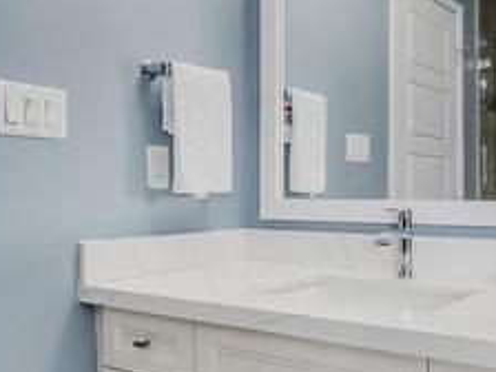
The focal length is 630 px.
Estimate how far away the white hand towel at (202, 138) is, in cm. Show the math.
Endpoints: (194, 64), (197, 198)
Real size ≈ 37.4 cm
Apparent size = sqrt((197 - 194)^2 + (198 - 64)^2) = 134 px
Depth = focal length * real size / apparent size = 630 * 37.4 / 134 = 175.8 cm
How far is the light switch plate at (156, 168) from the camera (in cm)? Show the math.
Endpoints: (158, 144), (158, 191)
Real size ≈ 13.1 cm
Apparent size = 191 - 144 = 47 px
Depth = focal length * real size / apparent size = 630 * 13.1 / 47 = 175.6 cm
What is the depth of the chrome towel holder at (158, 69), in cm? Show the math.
Endpoints: (140, 70), (171, 70)
Real size ≈ 8.5 cm
Apparent size = 171 - 140 = 31 px
Depth = focal length * real size / apparent size = 630 * 8.5 / 31 = 172.7 cm
